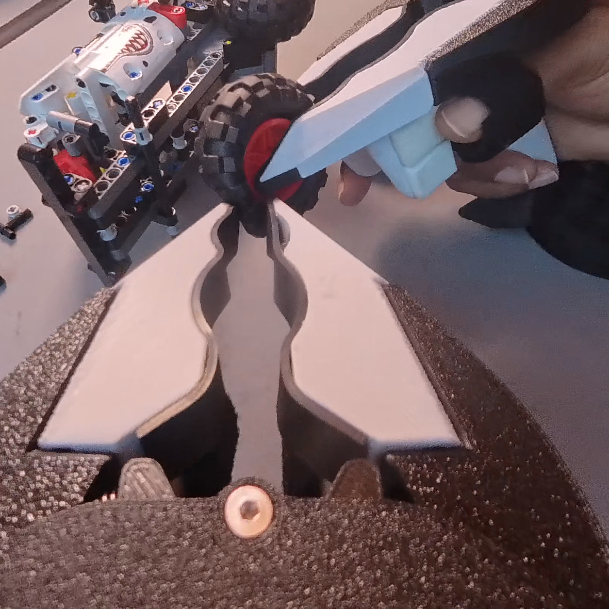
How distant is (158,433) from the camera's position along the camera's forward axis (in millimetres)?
67

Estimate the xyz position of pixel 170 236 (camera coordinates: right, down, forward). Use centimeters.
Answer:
(-8.0, -4.2, 23.4)

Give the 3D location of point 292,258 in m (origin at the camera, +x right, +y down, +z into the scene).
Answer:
(-0.004, -0.013, 0.105)

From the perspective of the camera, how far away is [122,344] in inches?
3.12

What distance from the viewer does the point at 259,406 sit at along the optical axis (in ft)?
0.641

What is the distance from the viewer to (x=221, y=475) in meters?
0.182

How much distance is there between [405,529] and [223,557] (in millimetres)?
22

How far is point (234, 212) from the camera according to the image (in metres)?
0.124

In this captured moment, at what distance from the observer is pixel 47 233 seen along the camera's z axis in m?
0.232

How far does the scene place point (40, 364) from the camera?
7.4 centimetres

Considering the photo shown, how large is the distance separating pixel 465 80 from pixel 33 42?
0.391 metres

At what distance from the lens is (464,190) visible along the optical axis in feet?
0.697

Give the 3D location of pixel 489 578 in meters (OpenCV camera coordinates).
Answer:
(0.020, 0.030, 0.054)

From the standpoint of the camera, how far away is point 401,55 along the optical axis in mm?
136
